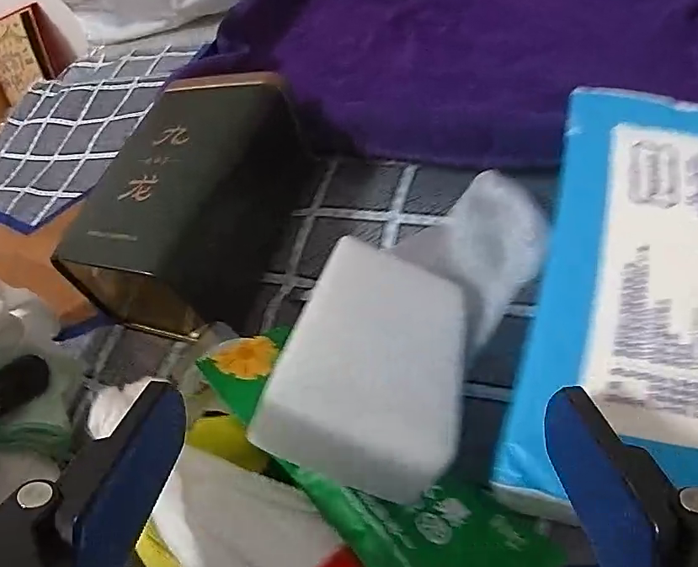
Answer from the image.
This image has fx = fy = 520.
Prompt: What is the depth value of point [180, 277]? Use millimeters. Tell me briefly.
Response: Roughly 186 mm.

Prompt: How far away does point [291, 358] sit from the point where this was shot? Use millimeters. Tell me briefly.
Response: That's 142 mm.

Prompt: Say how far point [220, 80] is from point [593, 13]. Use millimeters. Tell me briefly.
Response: I'd say 251 mm.

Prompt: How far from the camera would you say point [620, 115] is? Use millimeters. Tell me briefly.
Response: I'd estimate 170 mm.

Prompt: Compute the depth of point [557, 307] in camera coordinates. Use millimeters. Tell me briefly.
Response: It's about 142 mm away.

